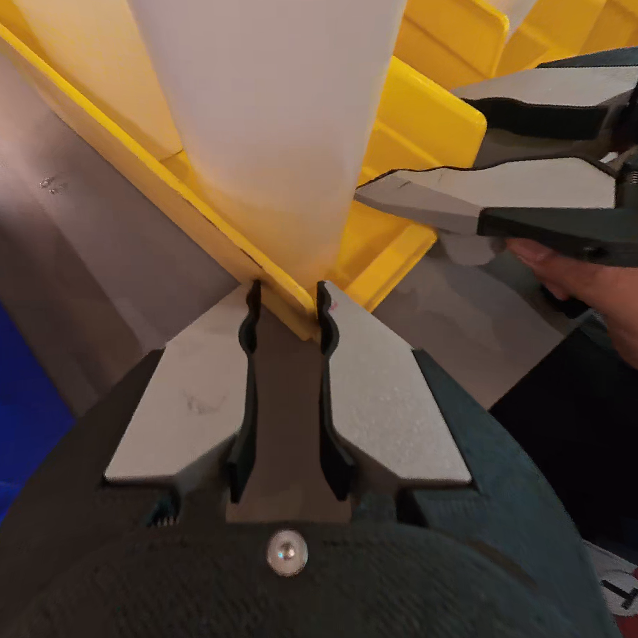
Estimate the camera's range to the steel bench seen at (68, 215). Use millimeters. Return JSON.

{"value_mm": 219}

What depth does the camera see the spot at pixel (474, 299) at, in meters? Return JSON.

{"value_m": 0.229}

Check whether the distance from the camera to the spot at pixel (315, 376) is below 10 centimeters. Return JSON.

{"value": false}

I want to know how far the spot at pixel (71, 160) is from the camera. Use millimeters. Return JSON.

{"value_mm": 232}

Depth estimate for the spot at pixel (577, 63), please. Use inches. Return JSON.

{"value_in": 6.2}

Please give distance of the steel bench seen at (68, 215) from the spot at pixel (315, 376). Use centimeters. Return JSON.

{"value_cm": 19.9}

